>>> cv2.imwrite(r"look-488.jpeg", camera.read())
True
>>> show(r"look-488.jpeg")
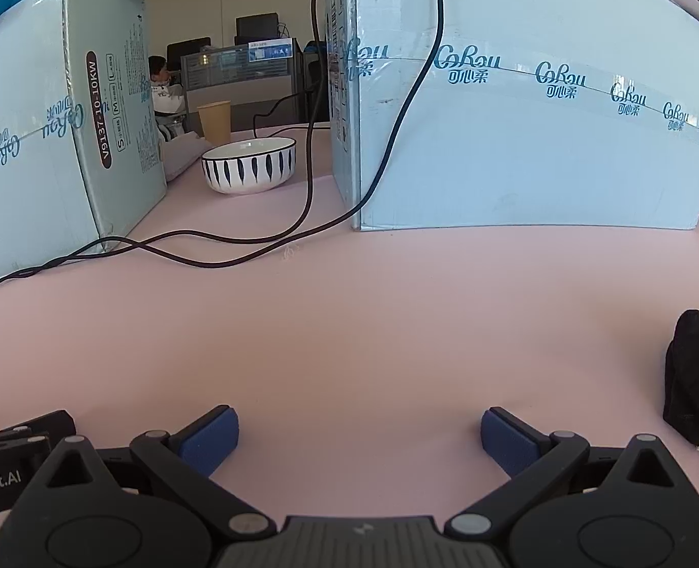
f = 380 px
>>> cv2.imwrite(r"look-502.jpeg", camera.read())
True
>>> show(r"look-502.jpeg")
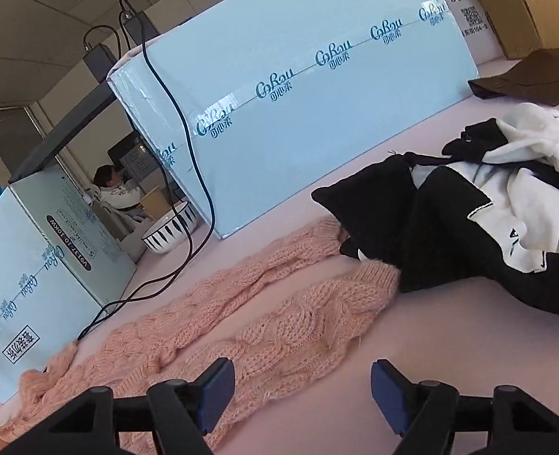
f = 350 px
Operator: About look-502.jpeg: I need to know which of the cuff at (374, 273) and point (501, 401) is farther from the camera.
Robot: the cuff at (374, 273)
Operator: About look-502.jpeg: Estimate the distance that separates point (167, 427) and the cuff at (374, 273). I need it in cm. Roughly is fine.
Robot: 15 cm
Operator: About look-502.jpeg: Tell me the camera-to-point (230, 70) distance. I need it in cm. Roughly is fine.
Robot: 41 cm
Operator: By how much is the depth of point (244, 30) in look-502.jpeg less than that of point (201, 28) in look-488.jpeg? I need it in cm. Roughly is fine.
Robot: 252 cm
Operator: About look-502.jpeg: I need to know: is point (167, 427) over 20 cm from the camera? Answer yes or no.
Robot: no
